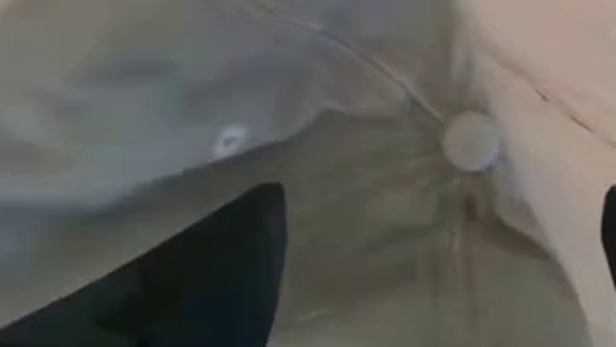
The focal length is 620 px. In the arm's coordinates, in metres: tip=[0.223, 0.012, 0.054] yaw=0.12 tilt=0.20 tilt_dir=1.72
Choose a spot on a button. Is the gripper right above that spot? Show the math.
Button: at (470, 136)
Going straight down, the gripper lands at: (436, 149)
Gap right in the image ≈ 0.010 m
Gap up in the image ≈ 0.004 m
Image right, in the arm's axes = (cos(yaw), sin(yaw)) = (cos(0.12), sin(0.12)) = (0.993, 0.120)
Image up, in the arm's axes = (-sin(yaw), cos(yaw)) = (-0.120, 0.993)
Move = gap right × image right + gap up × image up = 0.010 × (0.993, 0.120) + 0.004 × (-0.120, 0.993) = (0.009, 0.005) m
Goal = tip + move = (0.223, 0.012) + (0.009, 0.005) = (0.232, 0.017) m
Distance to move = √(0.009² + 0.005²) = 0.010 m
Lined up (within 0.02 m)? 0.010 < 0.02, so yes
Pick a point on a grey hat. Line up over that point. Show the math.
Grey hat: at (220, 54)
Going straight down, the gripper lands at: (436, 149)
Gap right in the image ≈ -0.054 m
Gap up in the image ≈ 0.028 m
Image right, in the arm's axes = (cos(yaw), sin(yaw)) = (cos(0.12), sin(0.12)) = (0.993, 0.120)
Image up, in the arm's axes = (-sin(yaw), cos(yaw)) = (-0.120, 0.993)
Move = gap right × image right + gap up × image up = -0.054 × (0.993, 0.120) + 0.028 × (-0.120, 0.993) = (-0.057, 0.021) m
Goal = tip + move = (0.223, 0.012) + (-0.057, 0.021) = (0.166, 0.033) m
Distance to move = √((-0.057)² + 0.021²) = 0.061 m
Lined up to begin with (within 0.02 m)? 0.061 ≥ 0.02, so no
